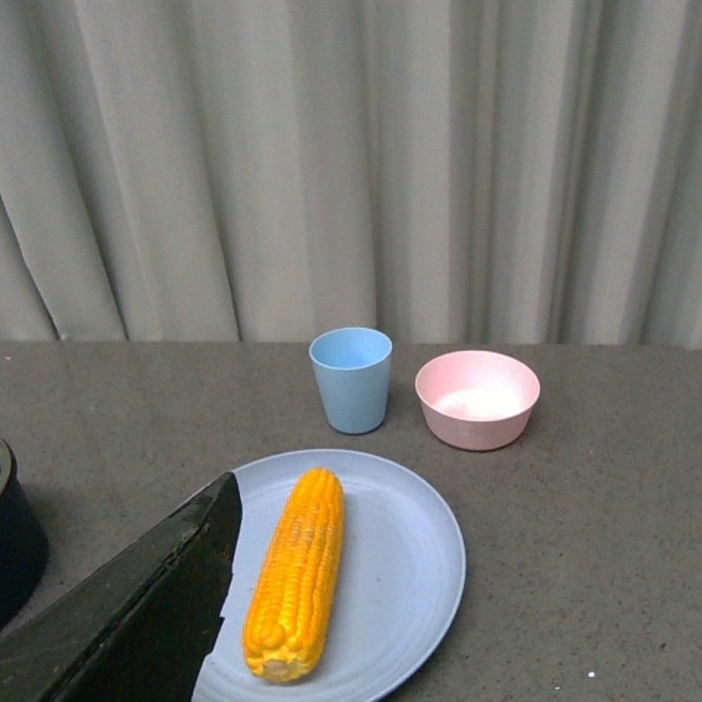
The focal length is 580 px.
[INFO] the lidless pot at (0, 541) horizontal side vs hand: left
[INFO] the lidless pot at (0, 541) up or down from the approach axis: down
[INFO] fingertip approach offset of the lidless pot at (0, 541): 18.9 cm
